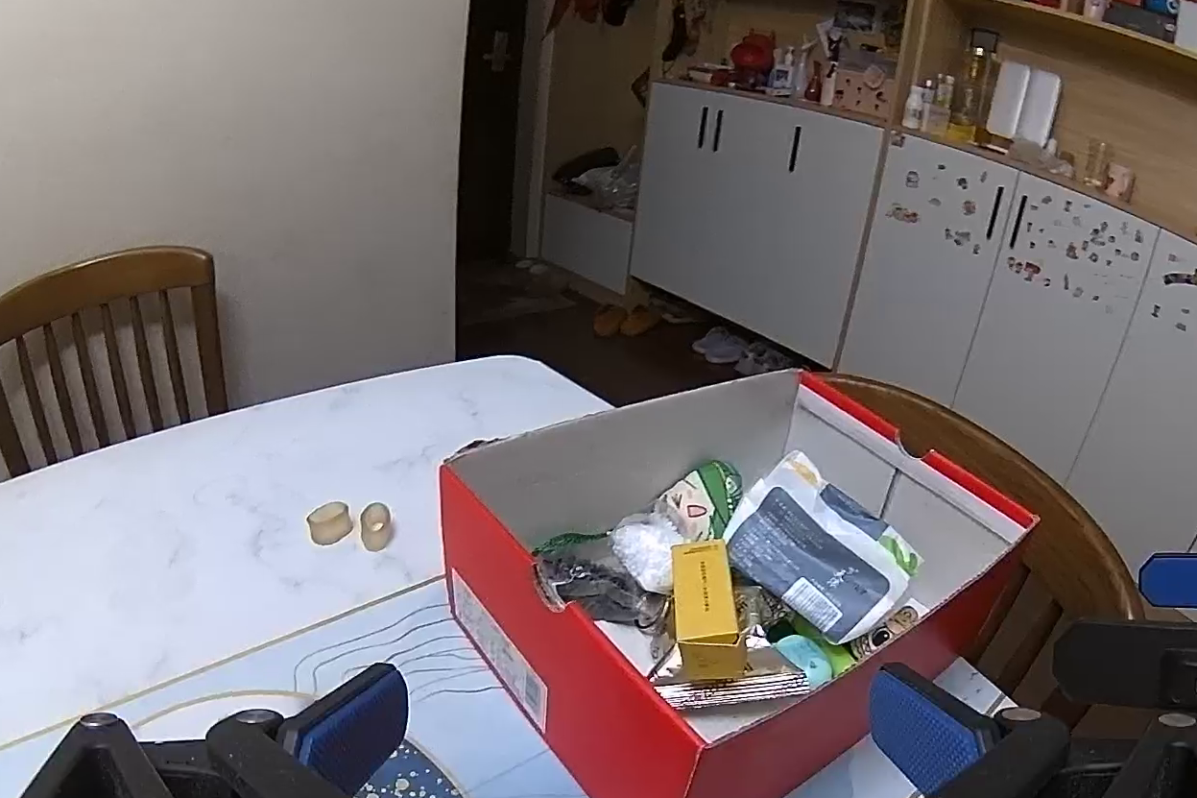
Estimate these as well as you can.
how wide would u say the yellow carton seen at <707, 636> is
roughly 3.1 cm
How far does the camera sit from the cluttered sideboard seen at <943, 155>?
roughly 168.6 cm
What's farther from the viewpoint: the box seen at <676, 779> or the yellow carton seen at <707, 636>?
the yellow carton
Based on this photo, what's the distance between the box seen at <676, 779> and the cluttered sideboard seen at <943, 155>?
roughly 195.1 cm
